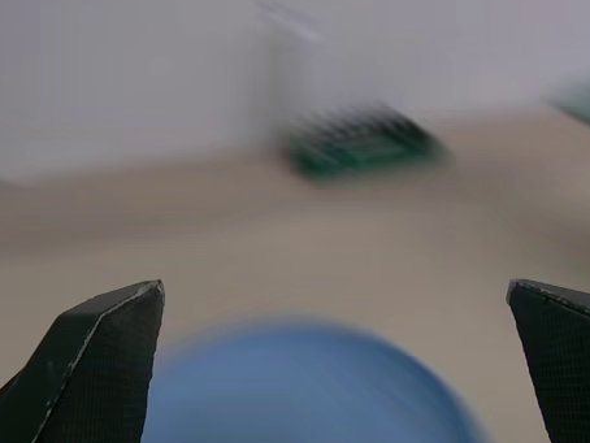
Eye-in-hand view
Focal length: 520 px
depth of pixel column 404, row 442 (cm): 24.4
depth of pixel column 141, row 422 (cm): 8.6
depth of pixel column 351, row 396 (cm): 27.3
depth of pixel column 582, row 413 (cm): 7.6
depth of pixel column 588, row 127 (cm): 59.2
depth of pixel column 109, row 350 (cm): 7.5
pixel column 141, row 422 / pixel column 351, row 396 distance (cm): 20.4
